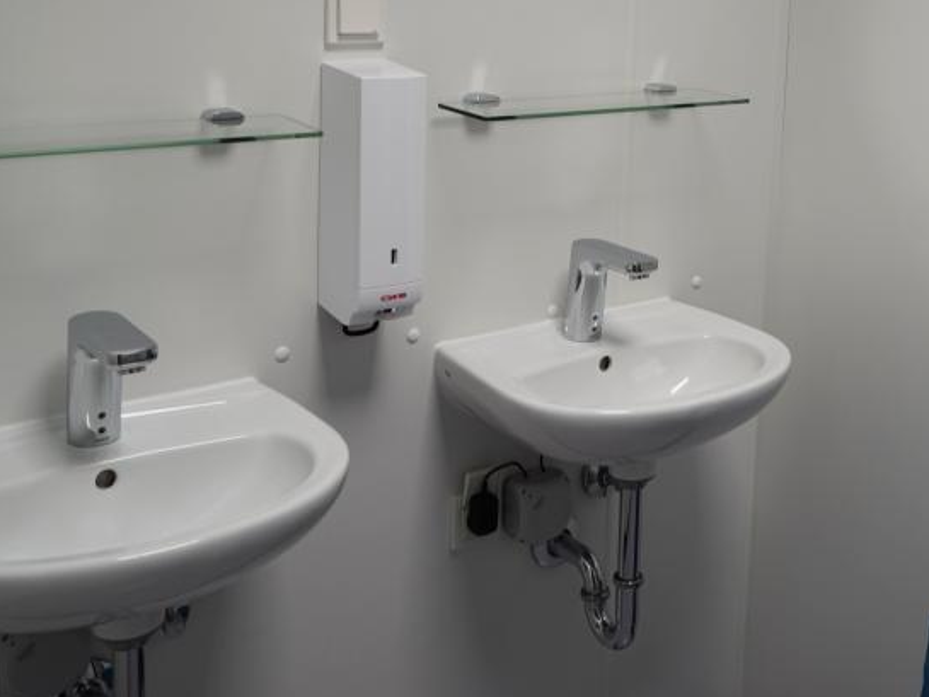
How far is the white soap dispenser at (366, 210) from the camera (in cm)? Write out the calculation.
Edge pixels: (375, 54), (370, 328)
Actual size: about 33.2 cm
Size in the image = sqrt((375 - 370)^2 + (328 - 54)^2) = 274 px
Focal length: about 1360 px
Depth = focal length * actual size / size in the image = 1360 * 33.2 / 274 = 164.8 cm
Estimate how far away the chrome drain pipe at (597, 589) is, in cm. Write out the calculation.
Edge pixels: (605, 467), (601, 645)
Actual size: about 26.2 cm
Size in the image = sqrt((605 - 601)^2 + (645 - 467)^2) = 178 px
Depth = focal length * actual size / size in the image = 1360 * 26.2 / 178 = 200.2 cm
